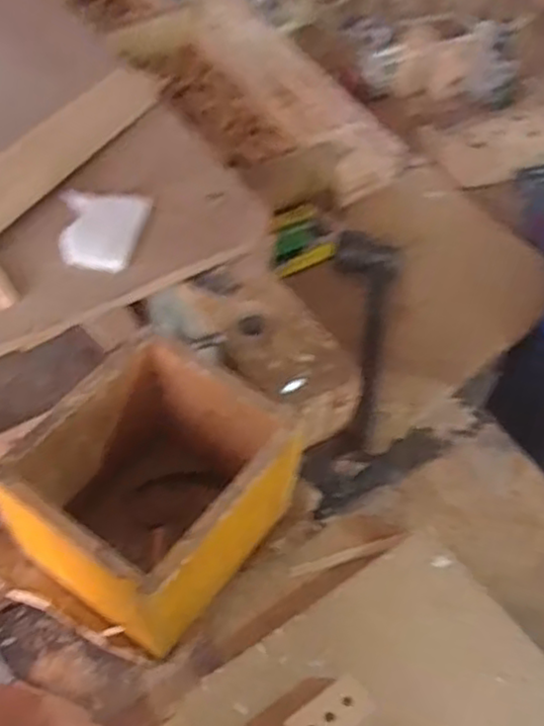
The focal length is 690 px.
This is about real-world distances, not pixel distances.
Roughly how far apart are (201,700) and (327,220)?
703 millimetres

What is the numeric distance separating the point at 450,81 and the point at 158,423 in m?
0.82

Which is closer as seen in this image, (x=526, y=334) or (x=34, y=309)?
(x=34, y=309)

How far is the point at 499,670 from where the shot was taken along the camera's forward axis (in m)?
0.61

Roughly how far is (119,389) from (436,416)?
0.39 meters

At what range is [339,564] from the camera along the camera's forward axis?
2.282 feet

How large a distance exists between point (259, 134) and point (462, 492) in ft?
2.13

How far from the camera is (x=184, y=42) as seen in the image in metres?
1.27

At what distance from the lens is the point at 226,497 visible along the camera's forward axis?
1.810 ft

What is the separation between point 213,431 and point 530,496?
366mm

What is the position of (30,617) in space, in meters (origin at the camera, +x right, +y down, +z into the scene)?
(-0.240, 0.254, 0.639)

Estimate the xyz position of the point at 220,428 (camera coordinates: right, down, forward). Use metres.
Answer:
(-0.052, 0.072, 0.689)

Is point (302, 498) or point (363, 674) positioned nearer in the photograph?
point (363, 674)

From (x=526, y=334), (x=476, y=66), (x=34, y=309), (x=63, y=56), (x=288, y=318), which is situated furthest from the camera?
(x=476, y=66)

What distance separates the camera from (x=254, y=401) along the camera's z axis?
0.62m

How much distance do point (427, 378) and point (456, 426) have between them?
0.07m

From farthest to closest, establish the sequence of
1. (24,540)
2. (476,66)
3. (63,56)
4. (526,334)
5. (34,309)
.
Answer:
(476,66)
(63,56)
(526,334)
(34,309)
(24,540)

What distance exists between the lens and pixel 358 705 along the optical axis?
0.56 metres

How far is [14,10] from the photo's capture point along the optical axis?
110.2cm

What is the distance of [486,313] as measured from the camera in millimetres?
957

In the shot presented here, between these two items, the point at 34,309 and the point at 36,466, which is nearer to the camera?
the point at 36,466

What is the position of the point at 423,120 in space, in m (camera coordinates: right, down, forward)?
(0.236, -0.356, 1.215)

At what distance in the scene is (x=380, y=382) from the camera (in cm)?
85.7
